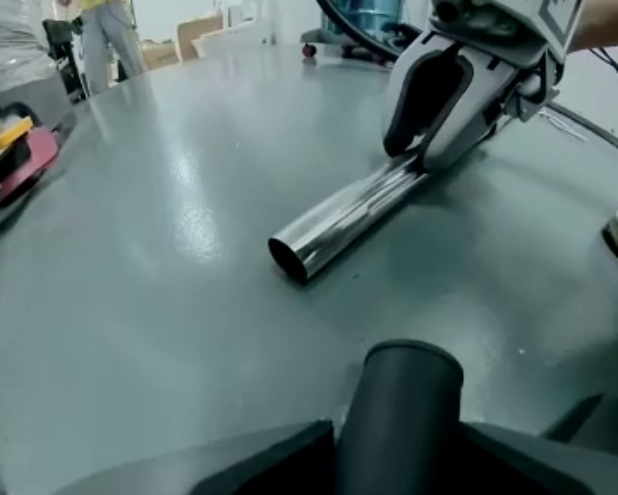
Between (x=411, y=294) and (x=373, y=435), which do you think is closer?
(x=373, y=435)

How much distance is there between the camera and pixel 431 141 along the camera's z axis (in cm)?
16.7

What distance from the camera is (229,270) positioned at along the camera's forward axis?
0.546 feet

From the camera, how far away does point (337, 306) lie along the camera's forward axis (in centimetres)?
13.7

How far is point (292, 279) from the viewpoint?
0.509ft

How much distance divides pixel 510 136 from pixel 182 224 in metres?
0.466

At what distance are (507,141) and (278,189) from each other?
0.350 metres

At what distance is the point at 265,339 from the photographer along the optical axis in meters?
0.129

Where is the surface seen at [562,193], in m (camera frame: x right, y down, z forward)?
(0.288, -0.082, 0.215)

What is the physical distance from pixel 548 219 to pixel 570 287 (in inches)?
3.54

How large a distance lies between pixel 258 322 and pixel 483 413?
0.402 feet

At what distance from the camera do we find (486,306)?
0.124 metres

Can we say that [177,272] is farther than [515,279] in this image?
Yes

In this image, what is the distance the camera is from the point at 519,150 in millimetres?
296

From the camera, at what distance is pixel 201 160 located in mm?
294

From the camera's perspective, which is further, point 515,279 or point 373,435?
point 515,279

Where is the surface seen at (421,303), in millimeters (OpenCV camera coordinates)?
(62, 30, 132)

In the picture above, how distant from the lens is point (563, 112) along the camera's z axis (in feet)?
1.800

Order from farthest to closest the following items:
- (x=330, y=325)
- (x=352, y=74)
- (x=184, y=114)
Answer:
(x=352, y=74)
(x=184, y=114)
(x=330, y=325)

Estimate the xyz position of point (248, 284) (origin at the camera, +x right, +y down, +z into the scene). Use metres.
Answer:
(-0.036, 0.021, 0.157)

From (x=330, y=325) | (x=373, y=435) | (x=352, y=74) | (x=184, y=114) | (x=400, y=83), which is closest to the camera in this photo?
(x=373, y=435)

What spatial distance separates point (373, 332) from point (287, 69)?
33.65 inches
